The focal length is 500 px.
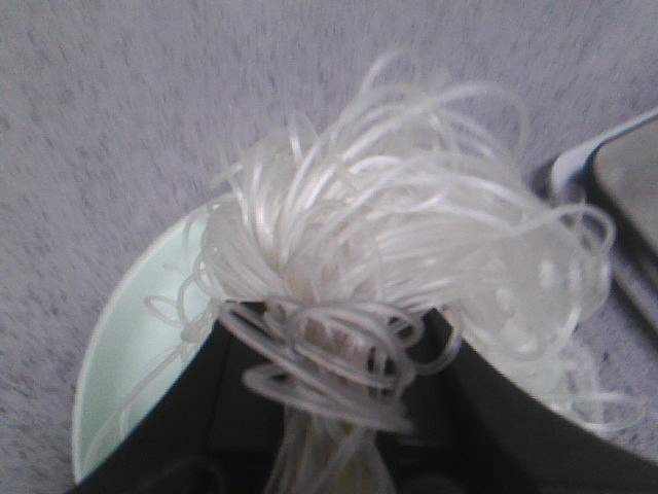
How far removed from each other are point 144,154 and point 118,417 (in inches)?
5.33

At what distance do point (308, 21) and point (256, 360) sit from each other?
0.977ft

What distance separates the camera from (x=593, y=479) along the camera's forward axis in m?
0.061

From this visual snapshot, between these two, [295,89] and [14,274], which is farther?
[295,89]

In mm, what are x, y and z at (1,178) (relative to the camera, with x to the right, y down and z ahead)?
(-166, -23, 257)

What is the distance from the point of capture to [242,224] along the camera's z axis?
125mm

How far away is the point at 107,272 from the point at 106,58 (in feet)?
0.468

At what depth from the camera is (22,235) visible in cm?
24.3

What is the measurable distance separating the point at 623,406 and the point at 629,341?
33 millimetres

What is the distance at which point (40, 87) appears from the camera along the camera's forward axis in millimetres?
288

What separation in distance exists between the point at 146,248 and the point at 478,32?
264 millimetres

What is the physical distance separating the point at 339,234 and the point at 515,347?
0.093 m

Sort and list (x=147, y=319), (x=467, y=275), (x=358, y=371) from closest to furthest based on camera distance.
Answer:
(x=358, y=371)
(x=467, y=275)
(x=147, y=319)

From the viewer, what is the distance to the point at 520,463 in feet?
0.205

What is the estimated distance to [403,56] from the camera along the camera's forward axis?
33.4 centimetres

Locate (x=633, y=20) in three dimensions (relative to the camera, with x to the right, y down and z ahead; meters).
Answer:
(0.226, -0.152, 0.378)

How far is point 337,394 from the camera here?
0.086 metres

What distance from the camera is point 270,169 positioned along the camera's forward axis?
0.128 meters

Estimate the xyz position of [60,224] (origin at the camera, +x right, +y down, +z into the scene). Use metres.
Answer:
(-0.131, 0.000, 0.247)

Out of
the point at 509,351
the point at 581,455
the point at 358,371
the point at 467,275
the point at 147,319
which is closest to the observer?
the point at 581,455

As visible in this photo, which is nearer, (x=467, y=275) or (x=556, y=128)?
(x=467, y=275)

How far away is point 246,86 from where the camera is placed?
1.004 ft

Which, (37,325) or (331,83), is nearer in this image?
(37,325)
